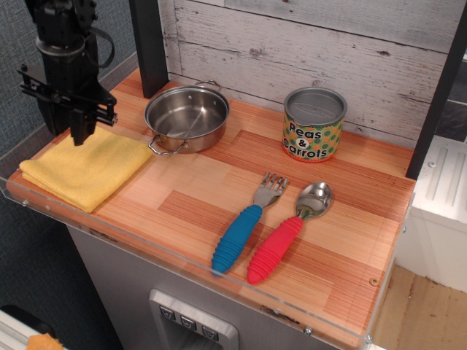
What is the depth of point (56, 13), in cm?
35.8
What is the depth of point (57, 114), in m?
0.450
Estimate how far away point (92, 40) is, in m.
0.412
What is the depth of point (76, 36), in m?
0.386
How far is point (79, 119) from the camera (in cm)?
42.9
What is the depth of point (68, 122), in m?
0.476
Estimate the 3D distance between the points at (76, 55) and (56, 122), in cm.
9.5
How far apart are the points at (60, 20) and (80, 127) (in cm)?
10.9
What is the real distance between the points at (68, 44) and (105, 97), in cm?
5.8
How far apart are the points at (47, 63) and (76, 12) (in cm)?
6.5
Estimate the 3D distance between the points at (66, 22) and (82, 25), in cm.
1.5
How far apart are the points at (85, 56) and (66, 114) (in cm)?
8.2
